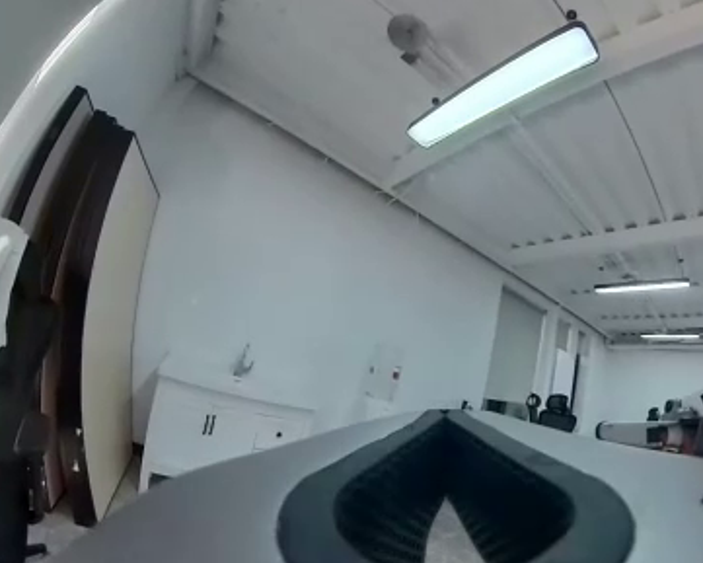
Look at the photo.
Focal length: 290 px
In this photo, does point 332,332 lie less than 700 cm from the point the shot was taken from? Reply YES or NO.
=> YES
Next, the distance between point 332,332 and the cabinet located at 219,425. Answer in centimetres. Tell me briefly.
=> Approximately 119 cm.
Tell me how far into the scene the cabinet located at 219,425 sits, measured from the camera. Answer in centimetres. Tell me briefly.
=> Roughly 175 cm.
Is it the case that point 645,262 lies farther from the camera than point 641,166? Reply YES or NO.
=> YES
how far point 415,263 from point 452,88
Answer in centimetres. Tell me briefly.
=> Estimated: 182 cm.
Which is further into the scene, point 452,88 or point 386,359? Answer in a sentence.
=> That would be point 386,359.
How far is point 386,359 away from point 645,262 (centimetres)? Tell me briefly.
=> About 331 cm, straight-line.
